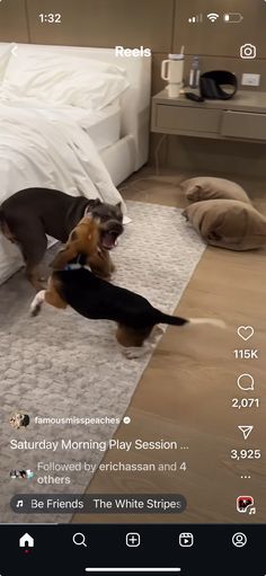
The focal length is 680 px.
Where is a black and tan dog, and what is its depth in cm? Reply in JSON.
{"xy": [105, 299], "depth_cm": 250.9}
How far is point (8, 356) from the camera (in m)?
2.603
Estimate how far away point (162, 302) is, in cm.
288.4
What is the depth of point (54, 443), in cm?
189.3
